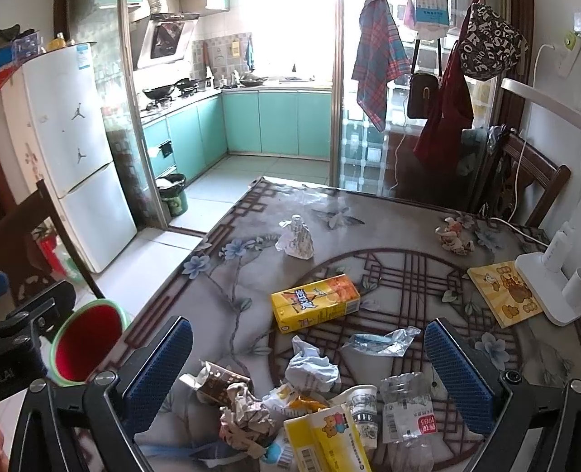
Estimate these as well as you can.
As for the red bucket at pixel 86,345 and the point at 232,169, the farther away is the point at 232,169.
In this image, the depth of the point at 412,245 is roughly 56.4 cm.
The depth of the point at 214,49 is 279.9 cm.
Of the point at 211,390 and the point at 124,256, nearest the camera position is the point at 211,390.
The camera is separated from the point at 445,422 by 26.9 cm.
The camera is separated from the point at 467,403 by 6.7 cm.
As the crow flies, the point at 232,169 to the red bucket at pixel 86,345 is 238.9 cm.
